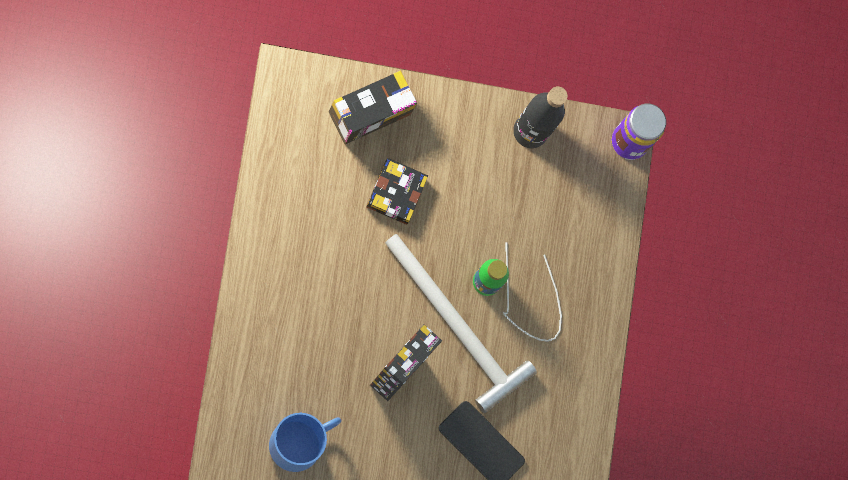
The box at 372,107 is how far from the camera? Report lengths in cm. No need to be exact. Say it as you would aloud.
four hundred ninety-three centimetres
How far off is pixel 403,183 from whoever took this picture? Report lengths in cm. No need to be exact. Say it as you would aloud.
four hundred ninety-six centimetres
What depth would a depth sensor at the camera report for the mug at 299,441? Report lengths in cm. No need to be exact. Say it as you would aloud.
four hundred eighty-seven centimetres
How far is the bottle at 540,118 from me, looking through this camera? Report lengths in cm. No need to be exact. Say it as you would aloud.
four hundred eighty-nine centimetres
